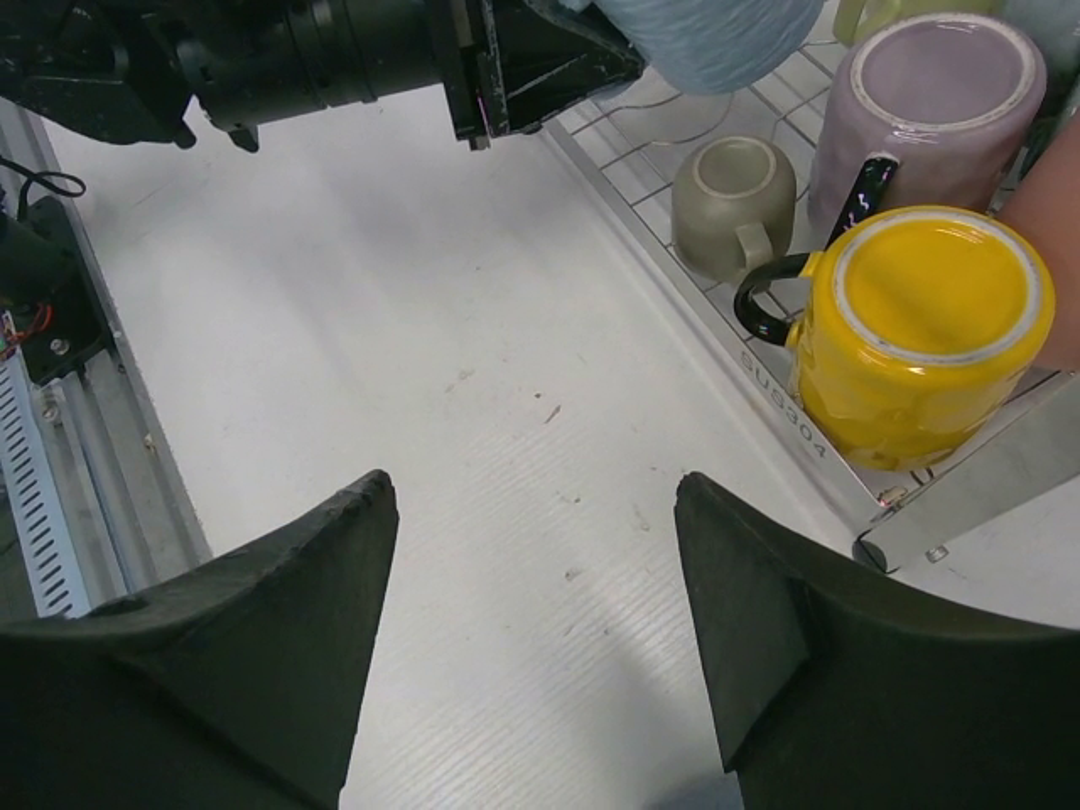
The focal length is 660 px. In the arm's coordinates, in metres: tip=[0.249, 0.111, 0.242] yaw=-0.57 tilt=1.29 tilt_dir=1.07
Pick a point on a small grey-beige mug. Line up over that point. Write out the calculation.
Small grey-beige mug: at (733, 193)
Where the gripper would land: (636, 603)
Error right in the picture ≈ 0.067 m
Error up in the picture ≈ 0.183 m
Picture right, in the arm's axes = (cos(yaw), sin(yaw)) = (cos(-0.57), sin(-0.57)) = (0.842, -0.540)
Picture up, in the arm's axes = (-sin(yaw), cos(yaw)) = (0.540, 0.842)
Move = error right * picture right + error up * picture up = 0.067 * (0.842, -0.540) + 0.183 * (0.540, 0.842) = (0.155, 0.118) m
New position = tip + move = (0.249, 0.111) + (0.155, 0.118) = (0.404, 0.229) m
Distance to move = sqrt(0.155^2 + 0.118^2) = 0.195 m
Lined up already (within 0.02 m)? 0.195 >= 0.02, so no
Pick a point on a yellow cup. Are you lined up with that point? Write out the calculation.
Yellow cup: at (917, 336)
Where the gripper would land: (636, 603)
Error right in the picture ≈ 0.119 m
Error up in the picture ≈ 0.075 m
Picture right, in the arm's axes = (cos(yaw), sin(yaw)) = (cos(-0.57), sin(-0.57)) = (0.842, -0.540)
Picture up, in the arm's axes = (-sin(yaw), cos(yaw)) = (0.540, 0.842)
Move = error right * picture right + error up * picture up = 0.119 * (0.842, -0.540) + 0.075 * (0.540, 0.842) = (0.141, -0.001) m
New position = tip + move = (0.249, 0.111) + (0.141, -0.001) = (0.390, 0.110) m
Distance to move = sqrt(0.141^2 + (-0.001)^2) = 0.141 m
Lined up (within 0.02 m)? 0.141 >= 0.02, so no
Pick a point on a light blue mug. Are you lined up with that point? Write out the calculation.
Light blue mug: at (711, 46)
Where the gripper would land: (636, 603)
Error right in the picture ≈ 0.061 m
Error up in the picture ≈ 0.228 m
Picture right, in the arm's axes = (cos(yaw), sin(yaw)) = (cos(-0.57), sin(-0.57)) = (0.842, -0.540)
Picture up, in the arm's axes = (-sin(yaw), cos(yaw)) = (0.540, 0.842)
Move = error right * picture right + error up * picture up = 0.061 * (0.842, -0.540) + 0.228 * (0.540, 0.842) = (0.174, 0.159) m
New position = tip + move = (0.249, 0.111) + (0.174, 0.159) = (0.423, 0.270) m
Distance to move = sqrt(0.174^2 + 0.159^2) = 0.236 m
Lined up (within 0.02 m)? 0.236 >= 0.02, so no
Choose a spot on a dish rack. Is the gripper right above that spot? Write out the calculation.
Dish rack: at (631, 139)
Where the gripper would land: (636, 603)
Error right in the picture ≈ 0.014 m
Error up in the picture ≈ 0.323 m
Picture right, in the arm's axes = (cos(yaw), sin(yaw)) = (cos(-0.57), sin(-0.57)) = (0.842, -0.540)
Picture up, in the arm's axes = (-sin(yaw), cos(yaw)) = (0.540, 0.842)
Move = error right * picture right + error up * picture up = 0.014 * (0.842, -0.540) + 0.323 * (0.540, 0.842) = (0.186, 0.264) m
New position = tip + move = (0.249, 0.111) + (0.186, 0.264) = (0.435, 0.375) m
Distance to move = sqrt(0.186^2 + 0.264^2) = 0.323 m
Lined up (within 0.02 m)? 0.323 >= 0.02, so no
